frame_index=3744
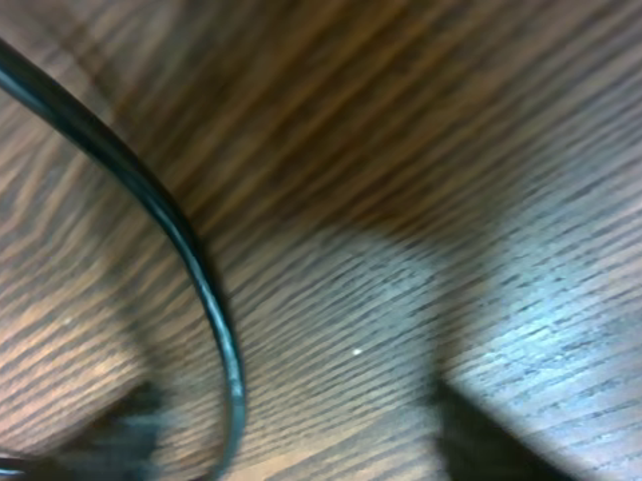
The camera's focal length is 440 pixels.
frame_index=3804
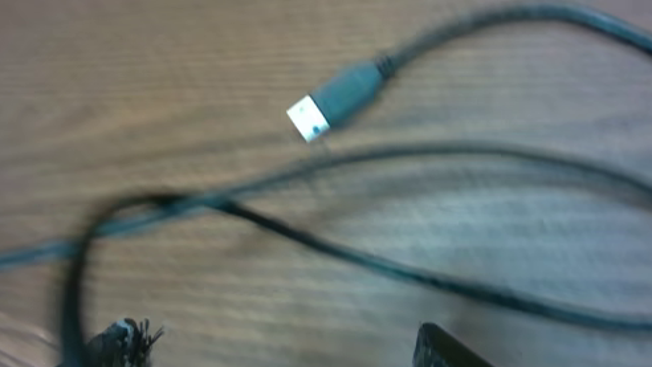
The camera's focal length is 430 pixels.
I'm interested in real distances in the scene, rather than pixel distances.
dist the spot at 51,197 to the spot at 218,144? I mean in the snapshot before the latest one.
The distance is about 0.034 meters.
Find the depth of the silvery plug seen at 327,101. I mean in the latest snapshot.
It's 0.189 meters away.
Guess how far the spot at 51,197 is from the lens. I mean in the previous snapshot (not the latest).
Approximately 0.076 meters.
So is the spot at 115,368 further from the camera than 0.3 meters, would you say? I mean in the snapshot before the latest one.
no
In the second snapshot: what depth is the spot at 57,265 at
The depth is 0.207 meters.
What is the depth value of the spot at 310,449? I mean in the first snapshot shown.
Somewhere near 0.116 meters.
